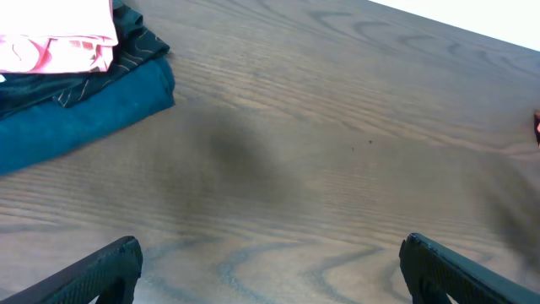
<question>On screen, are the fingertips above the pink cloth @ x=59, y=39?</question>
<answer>no</answer>
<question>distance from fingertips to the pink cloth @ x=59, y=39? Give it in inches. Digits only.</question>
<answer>11.0</answer>
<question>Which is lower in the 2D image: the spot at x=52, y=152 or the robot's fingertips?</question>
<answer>the robot's fingertips</answer>
